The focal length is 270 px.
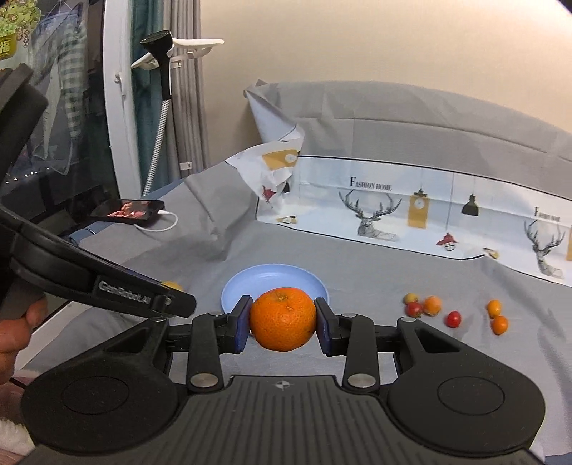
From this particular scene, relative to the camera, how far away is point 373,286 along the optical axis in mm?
528

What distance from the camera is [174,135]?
954 millimetres

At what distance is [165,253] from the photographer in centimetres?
44.6

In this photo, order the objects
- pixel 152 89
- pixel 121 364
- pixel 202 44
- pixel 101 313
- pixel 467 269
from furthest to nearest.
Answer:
1. pixel 152 89
2. pixel 202 44
3. pixel 467 269
4. pixel 101 313
5. pixel 121 364

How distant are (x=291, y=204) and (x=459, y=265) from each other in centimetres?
53.5

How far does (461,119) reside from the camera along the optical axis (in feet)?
1.89

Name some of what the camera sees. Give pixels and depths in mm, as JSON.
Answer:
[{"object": "plate", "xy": [272, 279], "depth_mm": 537}, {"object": "orange mandarin", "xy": [281, 318], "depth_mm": 112}]

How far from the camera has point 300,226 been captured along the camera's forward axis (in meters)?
0.74

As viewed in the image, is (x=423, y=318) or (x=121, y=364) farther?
(x=423, y=318)

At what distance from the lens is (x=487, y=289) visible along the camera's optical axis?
0.48 metres

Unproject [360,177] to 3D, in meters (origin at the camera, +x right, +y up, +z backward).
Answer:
(0.226, 0.186, -0.749)

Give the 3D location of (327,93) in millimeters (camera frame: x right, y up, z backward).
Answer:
(135, 448, -722)

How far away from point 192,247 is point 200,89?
2.889 ft

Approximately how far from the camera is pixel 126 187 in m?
1.08

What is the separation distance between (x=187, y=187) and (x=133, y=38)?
82.7 cm

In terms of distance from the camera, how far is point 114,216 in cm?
43.0

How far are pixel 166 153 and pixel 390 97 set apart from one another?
0.85 m

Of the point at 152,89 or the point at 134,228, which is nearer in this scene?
the point at 134,228
